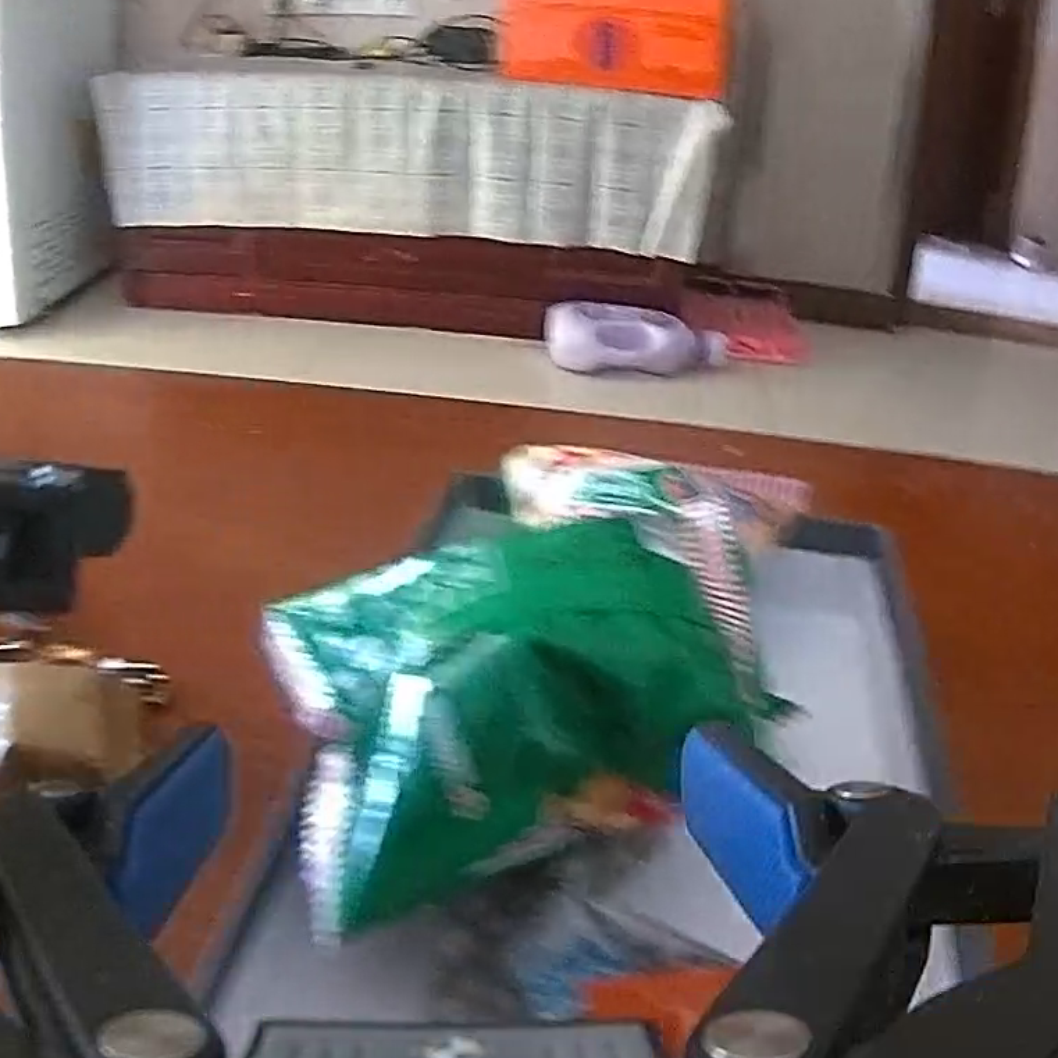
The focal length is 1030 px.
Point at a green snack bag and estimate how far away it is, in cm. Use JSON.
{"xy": [576, 654], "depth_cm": 20.9}
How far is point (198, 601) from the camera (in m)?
0.39
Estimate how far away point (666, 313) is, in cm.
198.6
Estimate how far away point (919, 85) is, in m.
2.02
